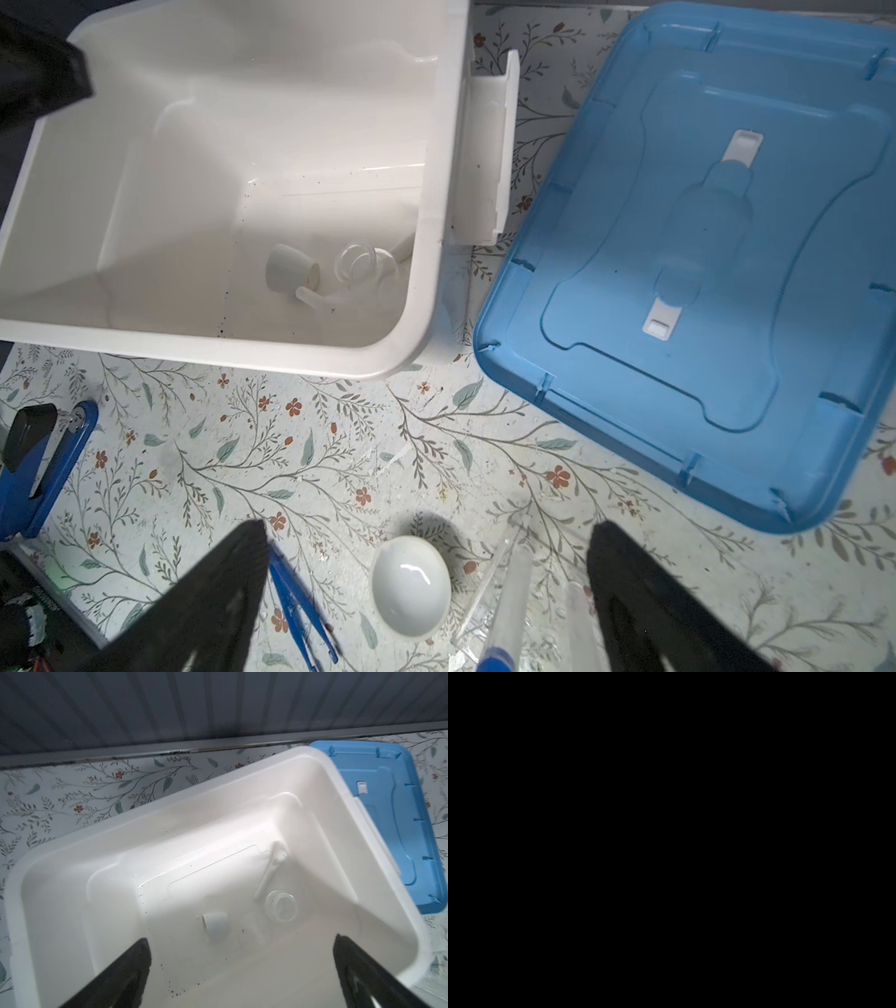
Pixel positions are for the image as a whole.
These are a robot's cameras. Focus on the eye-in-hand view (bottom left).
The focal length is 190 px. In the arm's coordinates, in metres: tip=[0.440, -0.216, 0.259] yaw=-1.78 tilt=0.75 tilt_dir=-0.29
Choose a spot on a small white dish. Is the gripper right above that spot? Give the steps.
Small white dish: at (217, 924)
Going straight down, the gripper lands at: (230, 914)
Offset right in the image ≈ -0.024 m
Offset up in the image ≈ -0.016 m
Image right, in the arm's axes = (cos(yaw), sin(yaw)) = (cos(-1.78), sin(-1.78)) = (-0.208, -0.978)
Image up, in the arm's axes = (-sin(yaw), cos(yaw)) = (0.978, -0.208)
Move = offset right × image right + offset up × image up = -0.024 × (-0.208, -0.978) + (-0.016) × (0.978, -0.208) = (-0.011, 0.027) m
Target = tip + move = (0.440, -0.216) + (-0.011, 0.027) = (0.429, -0.189) m
Distance to move = √((-0.011)² + 0.027²) = 0.029 m
Lined up (within 0.02 m)? 0.029 ≥ 0.02, so no
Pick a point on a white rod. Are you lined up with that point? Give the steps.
White rod: at (269, 872)
Going straight down, the gripper lands at: (230, 914)
Offset right in the image ≈ 0.067 m
Offset up in the image ≈ 0.064 m
Image right, in the arm's axes = (cos(yaw), sin(yaw)) = (cos(-1.78), sin(-1.78)) = (-0.208, -0.978)
Image up, in the arm's axes = (-sin(yaw), cos(yaw)) = (0.978, -0.208)
Move = offset right × image right + offset up × image up = 0.067 × (-0.208, -0.978) + 0.064 × (0.978, -0.208) = (0.049, -0.079) m
Target = tip + move = (0.440, -0.216) + (0.049, -0.079) = (0.489, -0.295) m
Distance to move = √(0.049² + (-0.079)²) = 0.093 m
Lined up (within 0.02 m)? 0.093 ≥ 0.02, so no
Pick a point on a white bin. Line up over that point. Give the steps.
White bin: at (179, 796)
Going straight down, the gripper lands at: (230, 914)
Offset right in the image ≈ -0.056 m
Offset up in the image ≈ 0.114 m
Image right, in the arm's axes = (cos(yaw), sin(yaw)) = (cos(-1.78), sin(-1.78)) = (-0.208, -0.978)
Image up, in the arm's axes = (-sin(yaw), cos(yaw)) = (0.978, -0.208)
Move = offset right × image right + offset up × image up = -0.056 × (-0.208, -0.978) + 0.114 × (0.978, -0.208) = (0.123, 0.031) m
Target = tip + move = (0.440, -0.216) + (0.123, 0.031) = (0.563, -0.185) m
Distance to move = √(0.123² + 0.031²) = 0.127 m
Already lined up (within 0.02 m)? 0.127 ≥ 0.02, so no
